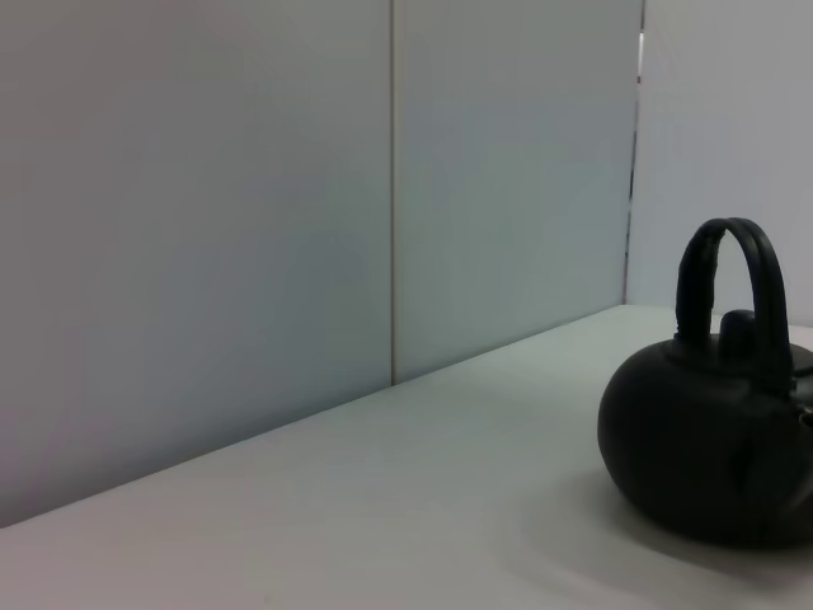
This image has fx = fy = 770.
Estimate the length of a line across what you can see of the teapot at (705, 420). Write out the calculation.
Actual size ≈ 16.2 cm
Edge pixels: (705, 224), (705, 540)
Size in pixels = 540 - 224 = 316 px
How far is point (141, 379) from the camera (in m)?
0.467
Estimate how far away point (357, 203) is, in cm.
57.2
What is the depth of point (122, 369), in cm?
45.7
